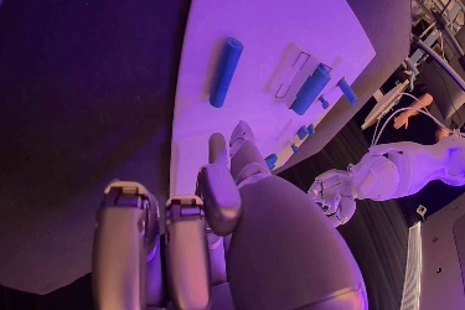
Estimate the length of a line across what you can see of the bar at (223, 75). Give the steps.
Physical size ≈ 4.9 cm
Edge pixels: (214, 105), (236, 39)
Size in pixels = √((236 − 214)² + (105 − 39)²) = 70 px
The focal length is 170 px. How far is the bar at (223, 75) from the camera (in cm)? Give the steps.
Distance from the camera = focal length × physical size / size in pixels = 170 × 4.9 / 70 = 11.9 cm
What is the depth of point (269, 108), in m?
0.229
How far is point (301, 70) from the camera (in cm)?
17.0
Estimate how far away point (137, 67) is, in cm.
8.7
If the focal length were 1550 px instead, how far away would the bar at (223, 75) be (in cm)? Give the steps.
Distance from the camera = focal length × physical size / size in pixels = 1550 × 4.9 / 70 = 108.5 cm
